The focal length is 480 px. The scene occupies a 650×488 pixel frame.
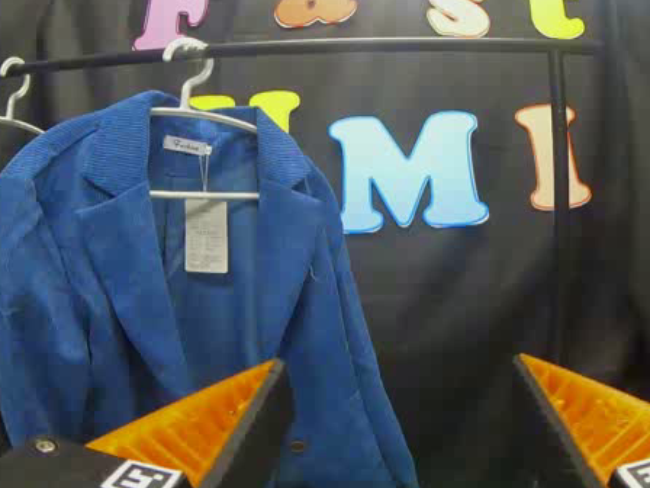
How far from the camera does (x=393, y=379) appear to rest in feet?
3.452

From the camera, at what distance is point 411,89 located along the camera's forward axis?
43.22 inches

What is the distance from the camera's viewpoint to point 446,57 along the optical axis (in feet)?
3.594

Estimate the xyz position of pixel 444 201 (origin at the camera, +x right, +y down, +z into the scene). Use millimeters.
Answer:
(280, -110, 1056)

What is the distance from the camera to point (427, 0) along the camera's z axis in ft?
3.649

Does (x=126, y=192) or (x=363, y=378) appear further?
(x=363, y=378)

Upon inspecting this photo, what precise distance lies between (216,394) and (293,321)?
429mm

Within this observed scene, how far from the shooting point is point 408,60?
3.639 feet

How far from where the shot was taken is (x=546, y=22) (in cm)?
107.4

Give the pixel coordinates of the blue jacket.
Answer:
[150, 304]

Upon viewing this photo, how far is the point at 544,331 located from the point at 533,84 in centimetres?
73.1

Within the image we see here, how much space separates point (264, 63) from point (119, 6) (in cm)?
56.2

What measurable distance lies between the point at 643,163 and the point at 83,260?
1190 mm

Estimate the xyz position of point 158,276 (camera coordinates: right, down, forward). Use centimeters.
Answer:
(-16.6, 4.3, 44.4)

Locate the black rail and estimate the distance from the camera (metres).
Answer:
[282, 48], 0.464 metres

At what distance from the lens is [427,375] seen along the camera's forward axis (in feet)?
3.450

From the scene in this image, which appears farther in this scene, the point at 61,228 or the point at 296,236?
the point at 296,236

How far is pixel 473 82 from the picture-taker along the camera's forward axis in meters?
1.077

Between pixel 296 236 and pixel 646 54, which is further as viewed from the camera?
pixel 646 54
